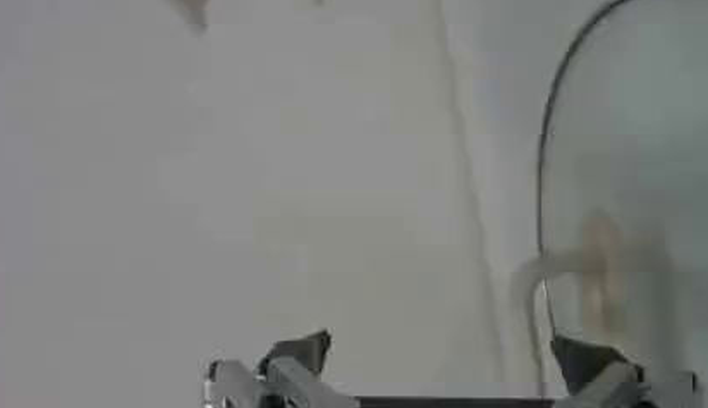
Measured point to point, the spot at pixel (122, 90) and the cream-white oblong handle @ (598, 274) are 0.472 meters apart.
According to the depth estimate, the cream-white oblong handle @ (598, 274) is 0.309 meters from the camera.
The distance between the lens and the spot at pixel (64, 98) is 0.574 meters.
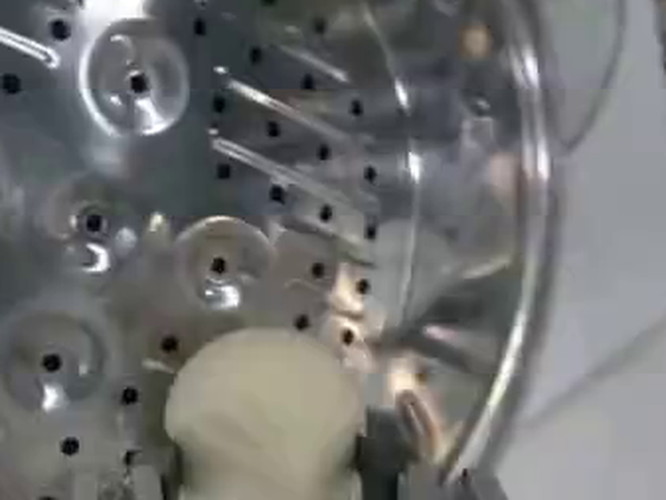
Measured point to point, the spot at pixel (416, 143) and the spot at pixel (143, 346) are 0.141 meters apart.
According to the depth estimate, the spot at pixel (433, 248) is 0.274 meters from the camera.
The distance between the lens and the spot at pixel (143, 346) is 0.230 meters.
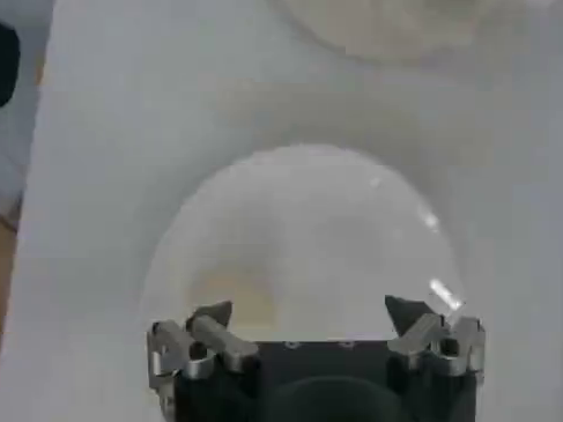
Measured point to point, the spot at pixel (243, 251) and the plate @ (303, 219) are 0.064 meters apart.
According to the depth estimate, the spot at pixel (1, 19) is 0.815 meters from the camera.
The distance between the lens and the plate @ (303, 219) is 0.357 meters.
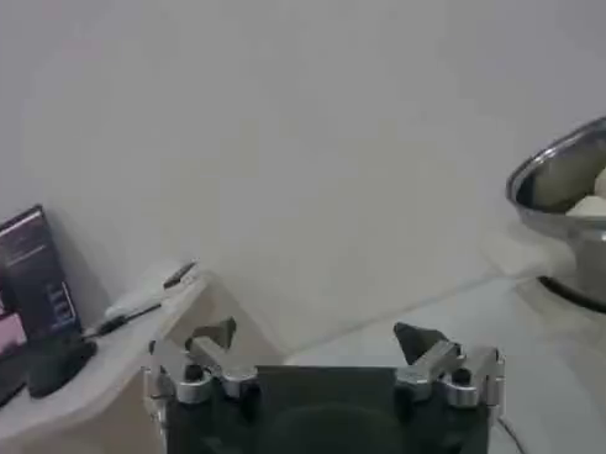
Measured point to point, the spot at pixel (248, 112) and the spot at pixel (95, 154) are 0.300 meters apart.
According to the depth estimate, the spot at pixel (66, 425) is 0.418 meters from the camera.
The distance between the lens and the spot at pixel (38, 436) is 0.429 meters.
